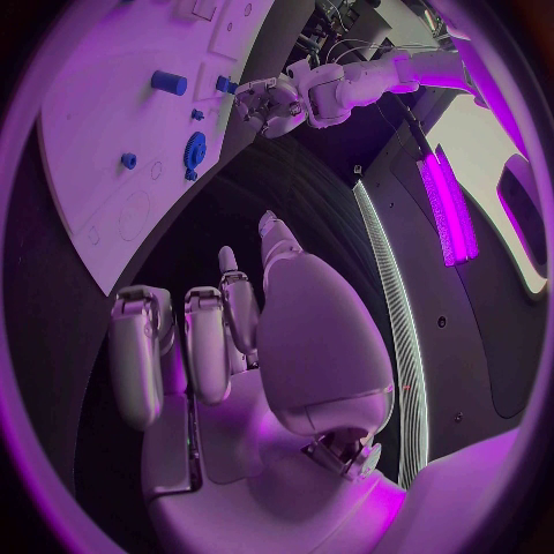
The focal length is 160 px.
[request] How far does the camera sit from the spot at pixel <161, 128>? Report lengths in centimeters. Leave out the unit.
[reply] 14.6
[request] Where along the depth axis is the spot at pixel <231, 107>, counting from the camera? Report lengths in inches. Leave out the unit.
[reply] 12.3
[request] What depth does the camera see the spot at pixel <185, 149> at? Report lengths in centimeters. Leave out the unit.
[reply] 22.4
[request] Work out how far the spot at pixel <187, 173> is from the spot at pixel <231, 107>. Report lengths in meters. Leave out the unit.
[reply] 0.210
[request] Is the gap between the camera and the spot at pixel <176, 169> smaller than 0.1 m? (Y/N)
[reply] N
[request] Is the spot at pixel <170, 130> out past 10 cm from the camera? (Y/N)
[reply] Y
